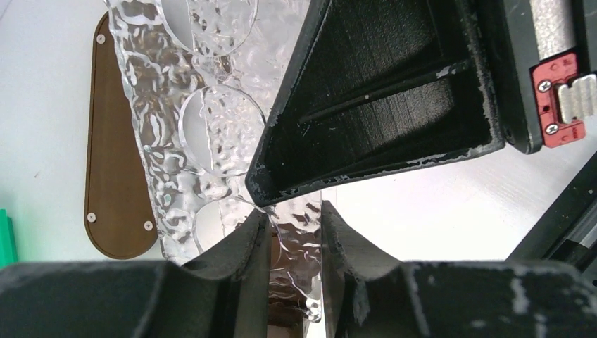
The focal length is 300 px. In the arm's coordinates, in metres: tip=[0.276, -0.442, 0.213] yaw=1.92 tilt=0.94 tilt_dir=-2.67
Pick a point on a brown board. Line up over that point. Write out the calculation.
Brown board: at (119, 213)
Spot straight below the gripper: (326, 193)
Error right in the image ≈ -0.246 m
Error up in the image ≈ -0.023 m
Image right, in the arm's axes = (cos(yaw), sin(yaw)) = (cos(1.92), sin(1.92)) = (-0.342, 0.940)
Image up, in the arm's axes = (-sin(yaw), cos(yaw)) = (-0.940, -0.342)
Move = error right × image right + error up × image up = -0.246 × (-0.342, 0.940) + (-0.023) × (-0.940, -0.342) = (0.106, -0.223) m
New position = tip + move = (0.276, -0.442) + (0.106, -0.223) = (0.382, -0.665) m
Distance to move = √(0.106² + (-0.223)²) = 0.247 m
Lined up before moving (within 0.02 m)? 0.247 ≥ 0.02, so no
